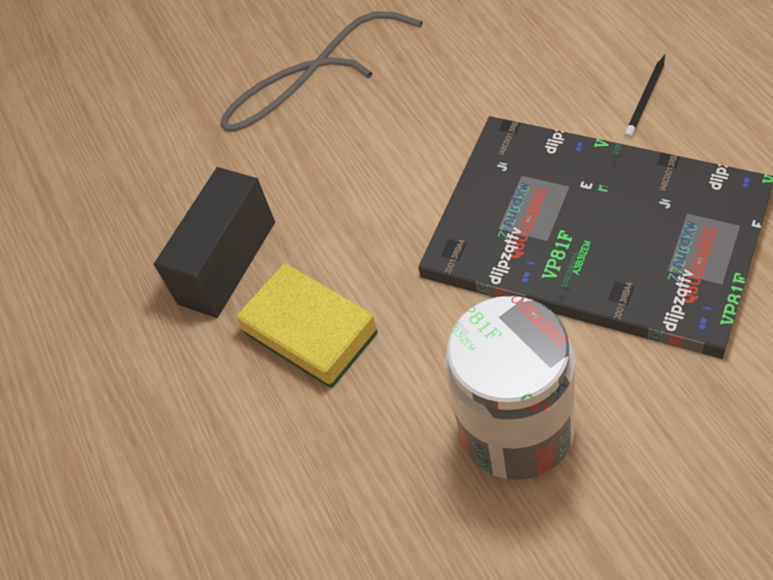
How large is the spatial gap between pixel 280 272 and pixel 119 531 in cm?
23.6

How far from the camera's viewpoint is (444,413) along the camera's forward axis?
31.46 inches

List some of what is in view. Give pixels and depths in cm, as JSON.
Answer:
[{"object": "jar", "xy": [512, 387], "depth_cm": 66.3}, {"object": "block", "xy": [216, 242], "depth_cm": 84.1}]

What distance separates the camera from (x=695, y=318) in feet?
2.599

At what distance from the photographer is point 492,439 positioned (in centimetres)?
70.6

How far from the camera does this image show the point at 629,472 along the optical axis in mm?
752

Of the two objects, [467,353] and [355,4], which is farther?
[355,4]

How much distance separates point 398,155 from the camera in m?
0.944

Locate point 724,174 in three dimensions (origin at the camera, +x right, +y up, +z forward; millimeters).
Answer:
(276, 95, 860)

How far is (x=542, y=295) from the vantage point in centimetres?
82.3

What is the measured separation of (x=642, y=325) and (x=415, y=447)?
0.195 m

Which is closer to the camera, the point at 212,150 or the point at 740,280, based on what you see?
the point at 740,280

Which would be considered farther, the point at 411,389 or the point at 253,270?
the point at 253,270

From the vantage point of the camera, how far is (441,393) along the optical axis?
80.9 cm

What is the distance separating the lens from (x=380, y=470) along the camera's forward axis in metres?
0.781

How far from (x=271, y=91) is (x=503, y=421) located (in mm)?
473

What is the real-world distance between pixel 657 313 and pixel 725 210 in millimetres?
112

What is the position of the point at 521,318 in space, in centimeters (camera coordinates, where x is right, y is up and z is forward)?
(8.8, -1.9, 68.9)
